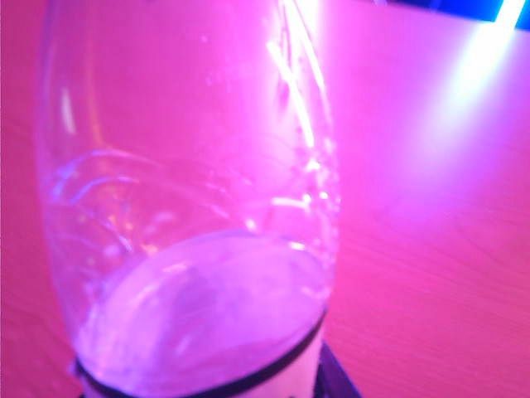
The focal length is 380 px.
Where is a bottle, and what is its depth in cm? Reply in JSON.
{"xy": [186, 144], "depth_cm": 29.2}
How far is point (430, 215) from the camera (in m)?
0.26
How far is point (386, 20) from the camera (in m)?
0.46
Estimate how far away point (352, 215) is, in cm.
25.3
